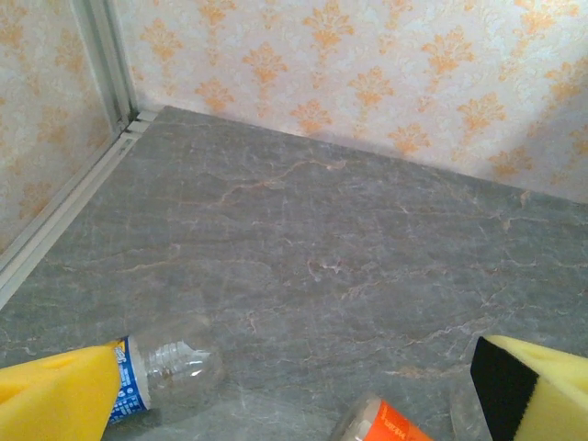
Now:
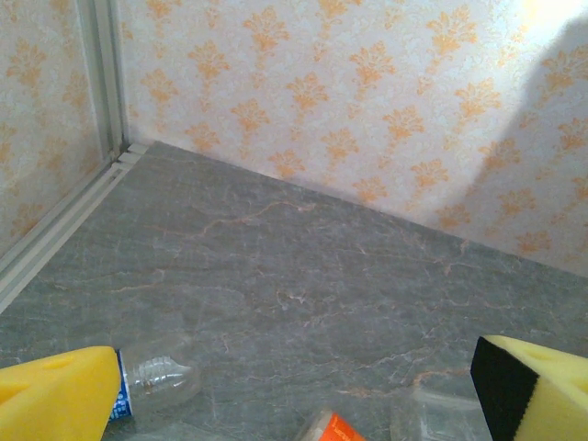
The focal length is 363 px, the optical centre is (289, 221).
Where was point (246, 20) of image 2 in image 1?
out of view
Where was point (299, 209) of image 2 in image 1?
[328, 167]
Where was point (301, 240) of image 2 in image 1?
[333, 202]
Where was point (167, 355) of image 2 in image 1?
[182, 340]
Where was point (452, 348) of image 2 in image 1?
[519, 316]
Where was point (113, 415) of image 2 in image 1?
[124, 412]
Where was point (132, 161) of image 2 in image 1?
[142, 129]
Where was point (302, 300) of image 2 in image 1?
[338, 270]
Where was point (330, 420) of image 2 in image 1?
[378, 410]
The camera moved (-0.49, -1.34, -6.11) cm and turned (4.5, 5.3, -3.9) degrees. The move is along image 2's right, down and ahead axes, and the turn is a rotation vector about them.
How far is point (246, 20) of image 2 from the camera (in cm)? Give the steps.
Match in image 1: out of view, so can't triangulate
Estimated depth ≈ 45.6 cm
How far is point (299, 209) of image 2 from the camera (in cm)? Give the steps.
Match in image 1: (328, 167)
Lens distortion: small
With the camera's turn undone = (328, 167) rotated by (-4.5, -5.3, 3.9) degrees = (297, 198)
Shift in y = 198 - 209 = -11 px
Pixels from centre = 198 - 221 = -23 px
Depth = (focal length × move down - pixels from centre × move ahead) / shift = (363 × (-1.34) - (-23) × (-6.11)) / (-11) = (-486.42 - 140.53) / (-11) = -626.95 / (-11) = 57.0 cm
